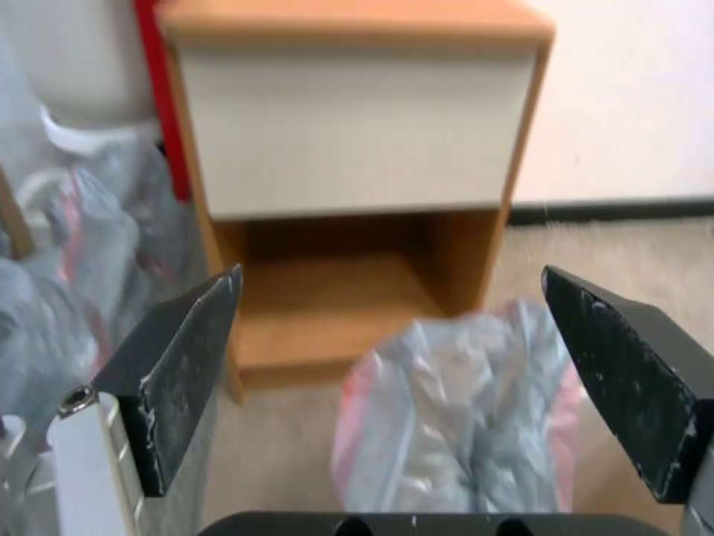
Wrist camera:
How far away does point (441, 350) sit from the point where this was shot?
26.1 centimeters

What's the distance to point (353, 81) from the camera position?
36.5 centimeters

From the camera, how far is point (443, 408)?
24.9 centimeters

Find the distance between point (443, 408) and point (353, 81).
25.1 centimeters

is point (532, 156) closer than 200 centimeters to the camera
yes

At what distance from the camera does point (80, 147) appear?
90.9 centimeters

